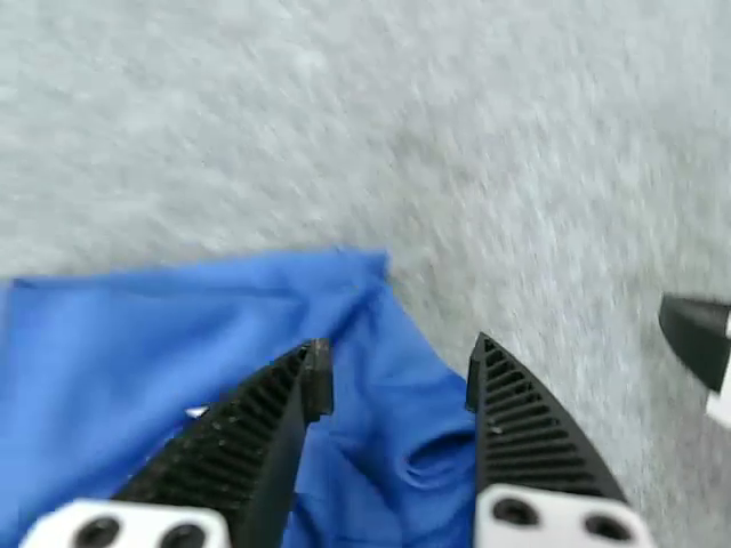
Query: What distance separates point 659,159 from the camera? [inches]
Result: 12.3in
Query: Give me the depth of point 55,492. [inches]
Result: 6.7in
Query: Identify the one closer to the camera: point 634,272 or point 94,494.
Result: Point 94,494
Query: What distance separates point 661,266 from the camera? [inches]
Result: 11.3in
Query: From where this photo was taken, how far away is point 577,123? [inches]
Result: 11.5in
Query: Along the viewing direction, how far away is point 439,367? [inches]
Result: 8.6in
